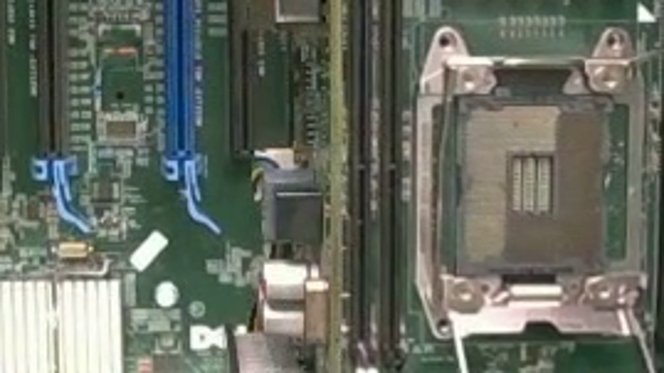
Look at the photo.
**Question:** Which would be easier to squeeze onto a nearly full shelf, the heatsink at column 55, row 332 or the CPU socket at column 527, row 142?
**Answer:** The heatsink

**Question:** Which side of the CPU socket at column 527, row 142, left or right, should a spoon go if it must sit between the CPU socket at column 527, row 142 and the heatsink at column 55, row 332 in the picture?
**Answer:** Left

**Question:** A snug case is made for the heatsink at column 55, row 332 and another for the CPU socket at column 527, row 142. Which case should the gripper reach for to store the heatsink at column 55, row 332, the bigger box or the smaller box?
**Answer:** The smaller box

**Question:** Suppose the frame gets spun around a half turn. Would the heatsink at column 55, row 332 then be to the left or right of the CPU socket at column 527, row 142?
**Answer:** Right

